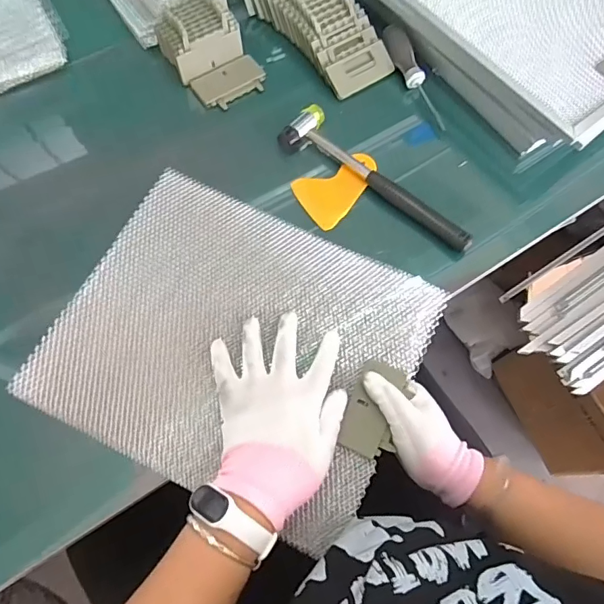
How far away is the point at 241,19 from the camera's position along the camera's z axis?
0.63 metres

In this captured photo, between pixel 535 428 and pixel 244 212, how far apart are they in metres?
0.74

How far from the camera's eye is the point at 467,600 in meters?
0.27

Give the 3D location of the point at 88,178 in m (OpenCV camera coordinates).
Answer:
(-0.482, -0.280, 1.052)

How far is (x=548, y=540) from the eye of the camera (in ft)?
1.24

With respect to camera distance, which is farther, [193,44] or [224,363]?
[193,44]

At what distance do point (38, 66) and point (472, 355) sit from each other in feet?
3.50

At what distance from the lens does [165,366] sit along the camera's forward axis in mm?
450

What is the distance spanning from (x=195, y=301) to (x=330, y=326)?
0.14m

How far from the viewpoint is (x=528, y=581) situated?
0.26 metres

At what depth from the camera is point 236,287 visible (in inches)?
18.72

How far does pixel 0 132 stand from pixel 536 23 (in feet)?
3.41

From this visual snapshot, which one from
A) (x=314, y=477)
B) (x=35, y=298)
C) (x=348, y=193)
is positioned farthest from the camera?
(x=35, y=298)

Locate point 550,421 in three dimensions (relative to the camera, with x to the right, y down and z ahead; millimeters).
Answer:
(454, 218, 852)

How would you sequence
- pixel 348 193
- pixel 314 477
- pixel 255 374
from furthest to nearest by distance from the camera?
pixel 348 193 → pixel 255 374 → pixel 314 477

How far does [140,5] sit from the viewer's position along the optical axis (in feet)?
1.94

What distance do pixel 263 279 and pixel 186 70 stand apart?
281 mm

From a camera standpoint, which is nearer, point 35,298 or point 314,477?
point 314,477

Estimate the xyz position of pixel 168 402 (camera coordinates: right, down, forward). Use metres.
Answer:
(-0.126, 0.095, 0.439)

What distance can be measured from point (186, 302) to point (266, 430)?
15.4cm

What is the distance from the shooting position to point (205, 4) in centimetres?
55.4

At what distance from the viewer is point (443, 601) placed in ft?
0.89

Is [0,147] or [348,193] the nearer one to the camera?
[348,193]
